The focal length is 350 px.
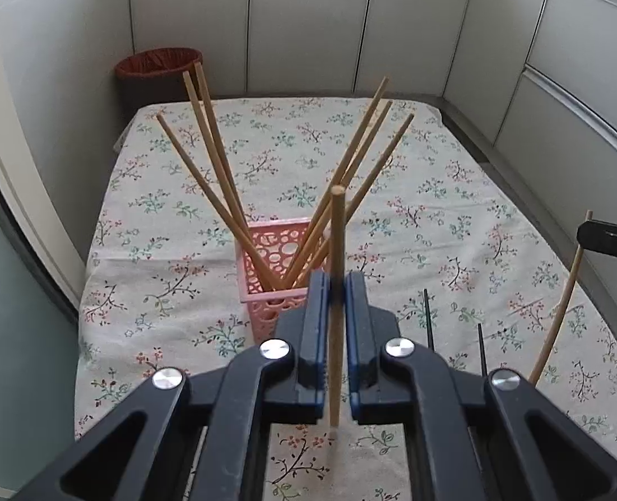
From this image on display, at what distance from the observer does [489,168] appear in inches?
40.96

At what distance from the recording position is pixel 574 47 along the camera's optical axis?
579mm

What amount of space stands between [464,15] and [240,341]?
132.0 cm

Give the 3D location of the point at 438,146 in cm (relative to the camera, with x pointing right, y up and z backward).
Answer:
(22.8, 17.9, -55.5)

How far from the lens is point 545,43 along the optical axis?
670mm

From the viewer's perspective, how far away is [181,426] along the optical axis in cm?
6.6

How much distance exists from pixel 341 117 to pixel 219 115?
21.9cm

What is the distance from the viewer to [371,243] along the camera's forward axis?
409 mm

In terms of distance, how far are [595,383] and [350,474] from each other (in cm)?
29.3

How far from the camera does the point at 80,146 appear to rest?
0.617 m

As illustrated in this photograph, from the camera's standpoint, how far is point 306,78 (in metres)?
1.103

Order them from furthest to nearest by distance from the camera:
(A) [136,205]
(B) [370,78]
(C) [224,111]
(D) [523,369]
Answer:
(B) [370,78], (C) [224,111], (A) [136,205], (D) [523,369]

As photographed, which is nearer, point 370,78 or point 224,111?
point 224,111

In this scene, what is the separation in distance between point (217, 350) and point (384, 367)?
26.0 cm

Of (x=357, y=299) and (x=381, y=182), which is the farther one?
(x=381, y=182)

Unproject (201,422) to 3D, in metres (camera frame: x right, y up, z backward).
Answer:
(-0.027, -0.043, -0.075)

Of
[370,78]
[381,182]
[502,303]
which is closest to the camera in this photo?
[502,303]

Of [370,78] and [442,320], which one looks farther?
[370,78]

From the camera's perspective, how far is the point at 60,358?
1.132 feet

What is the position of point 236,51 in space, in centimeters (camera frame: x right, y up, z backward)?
(-24.8, 63.8, -97.5)

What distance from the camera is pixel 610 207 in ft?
1.975

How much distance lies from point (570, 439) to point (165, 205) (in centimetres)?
44.7

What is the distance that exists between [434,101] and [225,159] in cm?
130.1
